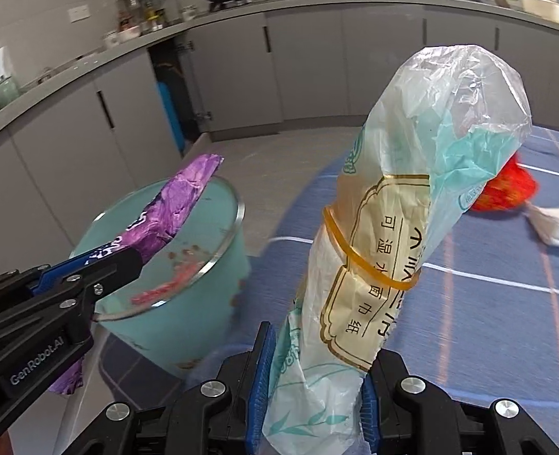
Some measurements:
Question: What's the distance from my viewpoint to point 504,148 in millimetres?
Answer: Approximately 73 millimetres

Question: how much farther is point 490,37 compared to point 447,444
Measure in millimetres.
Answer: Approximately 1171 millimetres

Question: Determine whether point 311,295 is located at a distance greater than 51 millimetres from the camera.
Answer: Yep

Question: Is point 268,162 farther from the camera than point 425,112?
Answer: Yep

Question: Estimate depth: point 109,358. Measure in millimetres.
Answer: Approximately 475 millimetres

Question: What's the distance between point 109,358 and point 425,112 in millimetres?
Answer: Approximately 587 millimetres

